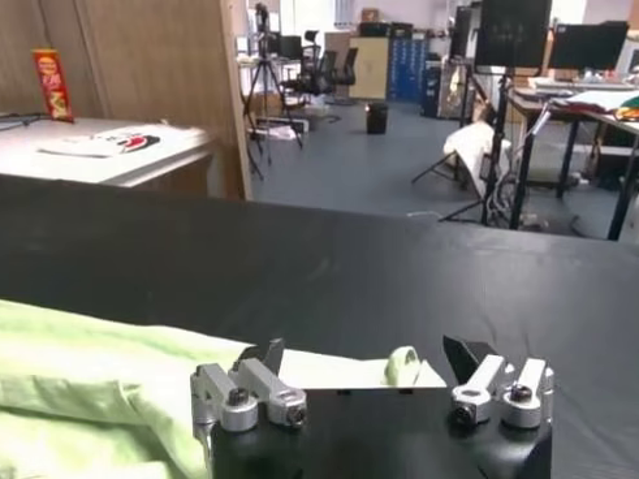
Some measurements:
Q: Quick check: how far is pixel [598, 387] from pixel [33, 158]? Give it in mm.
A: 1106 mm
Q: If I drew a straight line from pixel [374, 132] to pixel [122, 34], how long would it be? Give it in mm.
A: 3979 mm
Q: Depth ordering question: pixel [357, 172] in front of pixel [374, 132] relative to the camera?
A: yes
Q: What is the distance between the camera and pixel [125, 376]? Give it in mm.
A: 315 mm
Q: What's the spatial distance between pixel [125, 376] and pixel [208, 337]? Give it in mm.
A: 65 mm
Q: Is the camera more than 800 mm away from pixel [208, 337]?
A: no
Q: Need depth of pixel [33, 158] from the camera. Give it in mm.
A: 972 mm
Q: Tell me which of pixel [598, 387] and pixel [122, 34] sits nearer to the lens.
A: pixel [598, 387]
